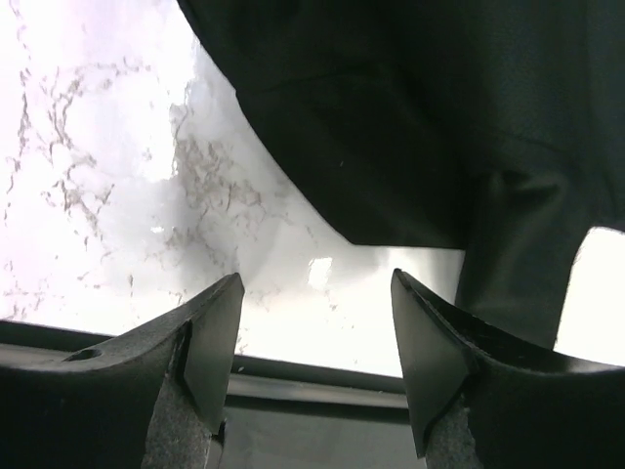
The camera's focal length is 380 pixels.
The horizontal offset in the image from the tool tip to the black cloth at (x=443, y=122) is five centimetres to the right.
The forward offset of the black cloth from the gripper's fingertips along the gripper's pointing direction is three centimetres.
